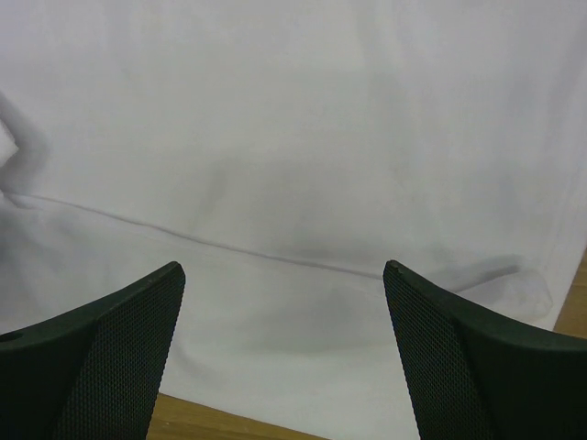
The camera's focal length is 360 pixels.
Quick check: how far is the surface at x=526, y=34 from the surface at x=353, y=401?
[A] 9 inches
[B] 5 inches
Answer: A
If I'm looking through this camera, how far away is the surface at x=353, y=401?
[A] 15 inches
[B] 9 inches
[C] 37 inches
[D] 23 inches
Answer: B
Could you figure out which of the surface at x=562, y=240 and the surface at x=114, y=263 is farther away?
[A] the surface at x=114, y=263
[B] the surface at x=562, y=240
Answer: A
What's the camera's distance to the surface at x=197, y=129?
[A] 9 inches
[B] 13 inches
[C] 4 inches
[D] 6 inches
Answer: A
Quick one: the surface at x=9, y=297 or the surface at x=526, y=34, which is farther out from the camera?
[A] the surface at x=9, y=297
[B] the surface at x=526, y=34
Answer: A
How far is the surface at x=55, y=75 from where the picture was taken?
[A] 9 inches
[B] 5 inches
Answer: A
